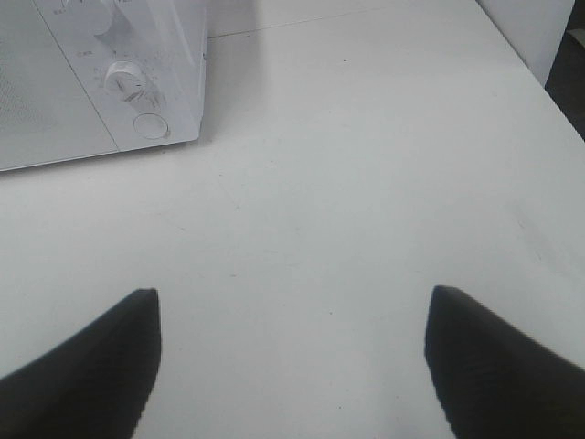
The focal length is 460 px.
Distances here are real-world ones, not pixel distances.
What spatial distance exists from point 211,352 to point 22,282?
0.213 meters

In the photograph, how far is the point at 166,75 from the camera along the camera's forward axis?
457 millimetres

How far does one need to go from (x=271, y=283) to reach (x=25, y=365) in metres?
0.218

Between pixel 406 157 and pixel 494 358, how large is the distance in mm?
422

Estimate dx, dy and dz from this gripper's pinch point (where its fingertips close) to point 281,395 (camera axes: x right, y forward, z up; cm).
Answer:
(-0.9, 22.8, -11.6)

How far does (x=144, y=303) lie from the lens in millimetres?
107

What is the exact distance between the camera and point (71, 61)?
1.431 feet

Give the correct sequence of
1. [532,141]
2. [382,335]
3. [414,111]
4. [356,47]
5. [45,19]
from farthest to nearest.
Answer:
[356,47]
[414,111]
[532,141]
[45,19]
[382,335]

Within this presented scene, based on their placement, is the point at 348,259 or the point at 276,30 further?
the point at 276,30

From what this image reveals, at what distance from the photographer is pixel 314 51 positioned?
2.116ft

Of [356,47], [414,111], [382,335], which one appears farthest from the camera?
[356,47]

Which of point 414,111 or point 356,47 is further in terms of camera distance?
point 356,47

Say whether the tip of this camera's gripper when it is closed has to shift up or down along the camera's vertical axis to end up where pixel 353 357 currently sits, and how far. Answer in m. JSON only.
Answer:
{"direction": "down", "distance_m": 0.091}

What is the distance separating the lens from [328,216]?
452mm

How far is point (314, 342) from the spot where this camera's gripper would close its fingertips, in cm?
26.5

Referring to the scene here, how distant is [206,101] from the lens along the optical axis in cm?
60.1

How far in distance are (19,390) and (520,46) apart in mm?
657

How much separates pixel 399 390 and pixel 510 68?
0.429 metres

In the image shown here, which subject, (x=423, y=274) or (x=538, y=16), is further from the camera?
(x=538, y=16)

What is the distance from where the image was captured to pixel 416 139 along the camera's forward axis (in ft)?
1.672

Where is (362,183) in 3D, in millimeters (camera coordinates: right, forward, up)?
(73, 475, 19)

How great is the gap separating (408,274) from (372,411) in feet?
0.389

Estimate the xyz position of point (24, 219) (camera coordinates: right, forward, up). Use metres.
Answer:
(-0.293, 0.504, -0.019)

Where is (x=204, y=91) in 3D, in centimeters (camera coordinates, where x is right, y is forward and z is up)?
(-11.2, 58.2, 13.9)

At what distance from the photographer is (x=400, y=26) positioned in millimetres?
662

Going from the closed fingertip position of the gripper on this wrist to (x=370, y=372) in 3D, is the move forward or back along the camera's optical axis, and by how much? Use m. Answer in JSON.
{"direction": "forward", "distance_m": 0.231}

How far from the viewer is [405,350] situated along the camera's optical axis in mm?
359
